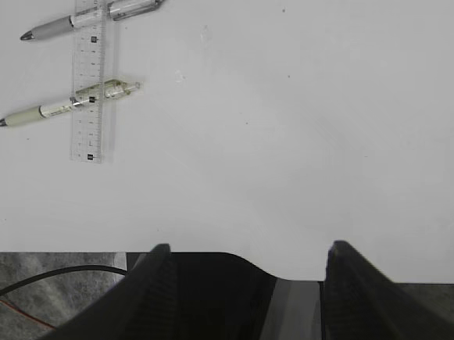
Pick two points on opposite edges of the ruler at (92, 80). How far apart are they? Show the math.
Physical span ≈ 2.8 cm
Edges: (73, 80), (104, 81)
Span in the image = √((104 - 73)² + (81 - 80)²) = 31 px
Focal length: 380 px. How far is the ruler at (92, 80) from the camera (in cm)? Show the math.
Distance = focal length × physical span / span in the image = 380 × 2.8 / 31 = 34.3 cm
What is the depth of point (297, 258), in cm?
32.9
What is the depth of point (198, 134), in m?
0.332
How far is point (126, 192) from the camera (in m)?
0.353
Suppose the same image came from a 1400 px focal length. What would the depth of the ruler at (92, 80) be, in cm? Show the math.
Distance = focal length × physical span / span in the image = 1400 × 2.8 / 31 = 126.5 cm
